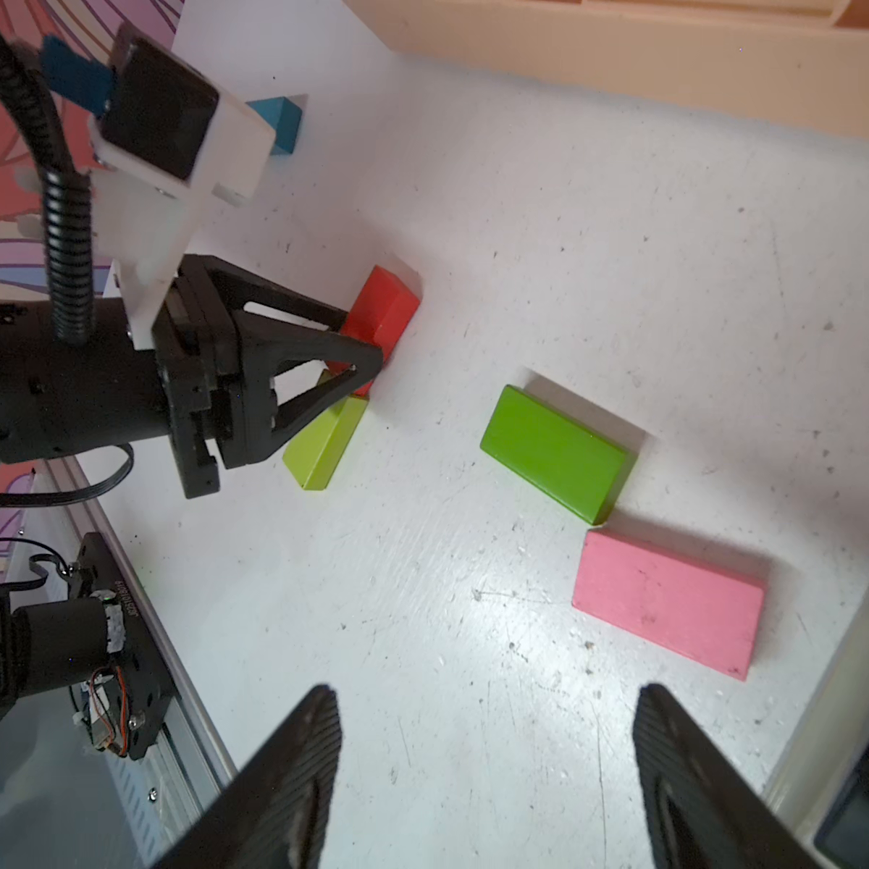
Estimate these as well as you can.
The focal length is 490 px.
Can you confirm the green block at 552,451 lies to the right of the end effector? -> Yes.
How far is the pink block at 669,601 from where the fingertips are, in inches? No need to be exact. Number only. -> 4
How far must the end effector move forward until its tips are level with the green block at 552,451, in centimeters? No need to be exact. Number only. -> 11
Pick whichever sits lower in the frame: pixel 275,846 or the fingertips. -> Pixel 275,846.
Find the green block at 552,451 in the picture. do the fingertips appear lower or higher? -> Lower.
